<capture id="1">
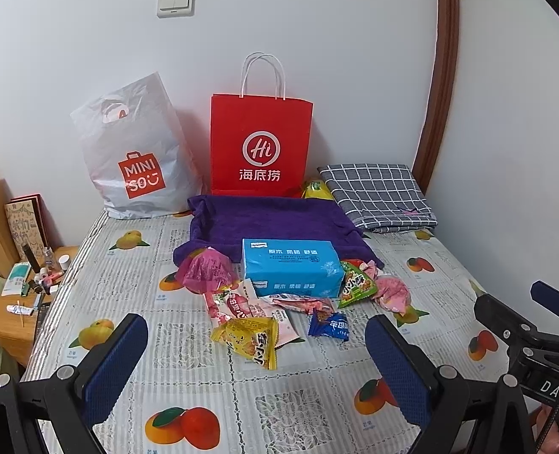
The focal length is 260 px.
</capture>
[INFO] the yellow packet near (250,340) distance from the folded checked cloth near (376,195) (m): 0.58
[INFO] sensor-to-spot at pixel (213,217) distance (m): 0.59
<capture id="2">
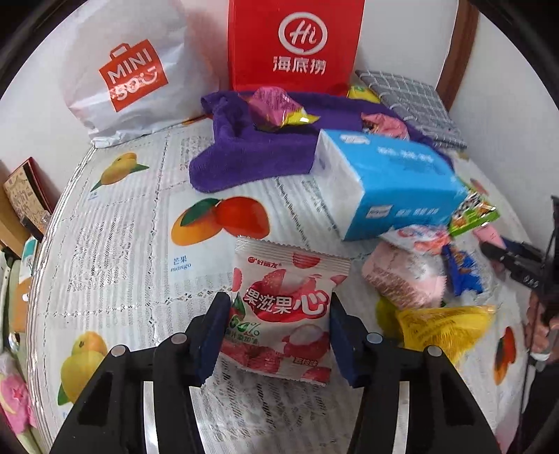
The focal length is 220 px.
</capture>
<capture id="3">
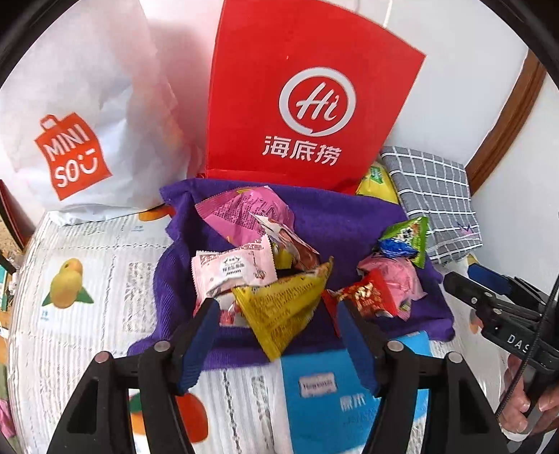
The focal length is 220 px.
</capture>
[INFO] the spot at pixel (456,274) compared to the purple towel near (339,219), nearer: spot at pixel (456,274)
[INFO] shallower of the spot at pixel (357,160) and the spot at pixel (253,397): spot at pixel (253,397)
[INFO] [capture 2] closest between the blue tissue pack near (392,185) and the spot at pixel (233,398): spot at pixel (233,398)
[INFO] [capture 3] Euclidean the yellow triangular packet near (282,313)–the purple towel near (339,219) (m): 0.20
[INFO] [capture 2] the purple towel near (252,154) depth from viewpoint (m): 0.18
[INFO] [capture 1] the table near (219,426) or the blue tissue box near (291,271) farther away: blue tissue box
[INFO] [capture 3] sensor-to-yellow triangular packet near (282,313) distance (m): 0.16
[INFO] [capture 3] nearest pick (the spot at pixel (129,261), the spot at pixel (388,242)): spot at pixel (129,261)
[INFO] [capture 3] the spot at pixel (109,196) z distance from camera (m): 0.19
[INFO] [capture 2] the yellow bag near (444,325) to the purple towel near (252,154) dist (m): 0.20
